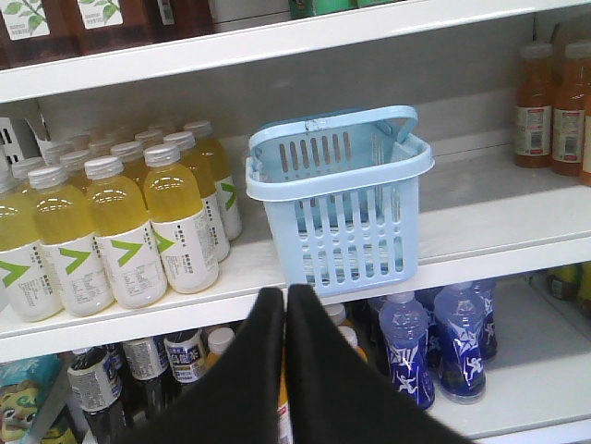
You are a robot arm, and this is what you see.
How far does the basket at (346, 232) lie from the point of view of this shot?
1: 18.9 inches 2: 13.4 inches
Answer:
1
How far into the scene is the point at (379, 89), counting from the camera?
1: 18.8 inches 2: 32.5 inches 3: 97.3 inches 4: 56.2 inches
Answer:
2
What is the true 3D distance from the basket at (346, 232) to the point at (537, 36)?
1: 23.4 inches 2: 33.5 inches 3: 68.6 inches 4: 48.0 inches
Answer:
1
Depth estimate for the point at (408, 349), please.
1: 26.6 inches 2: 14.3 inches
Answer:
1
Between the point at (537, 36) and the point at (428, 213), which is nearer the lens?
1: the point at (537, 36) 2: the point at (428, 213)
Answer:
2
